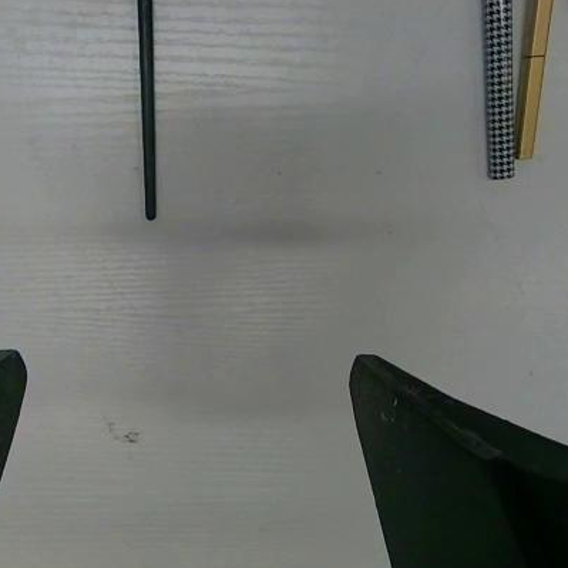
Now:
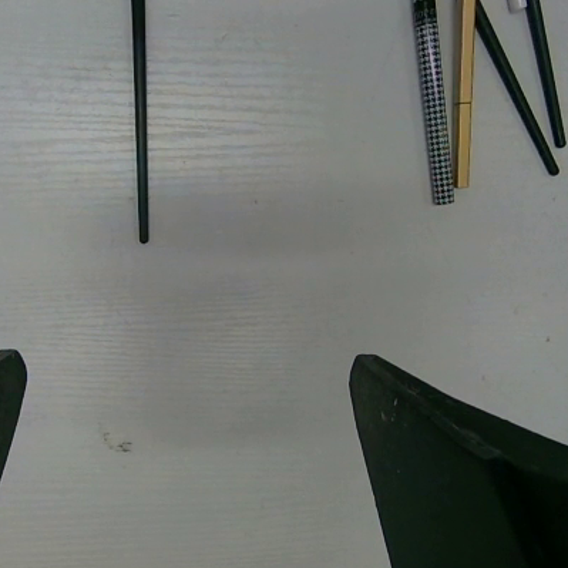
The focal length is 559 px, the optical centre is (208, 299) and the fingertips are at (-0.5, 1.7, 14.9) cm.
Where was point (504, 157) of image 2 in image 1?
out of view
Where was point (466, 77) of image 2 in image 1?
[541, 23]
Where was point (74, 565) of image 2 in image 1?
[80, 553]
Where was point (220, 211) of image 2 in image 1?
[239, 183]
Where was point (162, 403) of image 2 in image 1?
[172, 393]
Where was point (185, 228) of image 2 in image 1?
[198, 202]
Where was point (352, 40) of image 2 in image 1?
out of view
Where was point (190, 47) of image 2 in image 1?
out of view
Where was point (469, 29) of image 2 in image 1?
out of view
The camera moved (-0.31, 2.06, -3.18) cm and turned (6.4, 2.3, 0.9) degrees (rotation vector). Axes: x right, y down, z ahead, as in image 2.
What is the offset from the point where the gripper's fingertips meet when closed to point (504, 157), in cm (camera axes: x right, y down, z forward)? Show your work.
In image 1: out of view, so can't triangulate
Estimated depth ≈ 27.2 cm
Right of the camera ≈ 14.6 cm
Down from the camera ≈ -7.0 cm
From the fingertips = (right, down, depth) - fingertips = (14.6, -7.0, 27.2) - (-0.5, 1.7, 14.9) = (15.1, -8.7, 12.3) cm
Between the fingers? no
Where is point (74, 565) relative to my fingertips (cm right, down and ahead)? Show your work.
In image 1: (80, 553)
Lens distortion: small
With the camera's turn undone = (80, 553) rotated by (-6.4, -2.3, -0.9) degrees = (52, 638)
Disparity in y = 638 - 565 = 73 px
Pixels from centre = 638 - 299 = 339 px
Depth = (focal length * move down - pixels from centre * move ahead) / disparity = (559 * 2.06 - 339 * (-3.18)) / 73 = (1151.54 - (-1078.02)) / 73 = 2229.56 / 73 = 30.5 cm
Right of the camera ≈ -7.4 cm
Down from the camera ≈ 14.7 cm
From the fingertips = (right, down, depth) - fingertips = (-7.4, 14.7, 30.5) - (-0.5, 1.7, 14.9) = (-6.9, 13.0, 15.6) cm
Between the fingers? no
